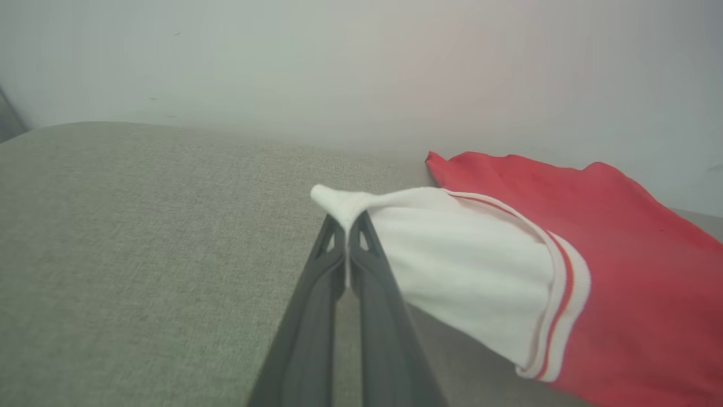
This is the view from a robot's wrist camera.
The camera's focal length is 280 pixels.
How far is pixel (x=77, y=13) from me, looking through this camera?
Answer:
Around 38.9 cm
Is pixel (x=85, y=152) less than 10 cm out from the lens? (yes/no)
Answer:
No
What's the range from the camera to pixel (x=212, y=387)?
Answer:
Around 13.2 cm
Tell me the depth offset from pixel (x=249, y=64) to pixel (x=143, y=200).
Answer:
Around -20.7 cm
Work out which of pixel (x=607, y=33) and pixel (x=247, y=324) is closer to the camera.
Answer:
Pixel (x=247, y=324)
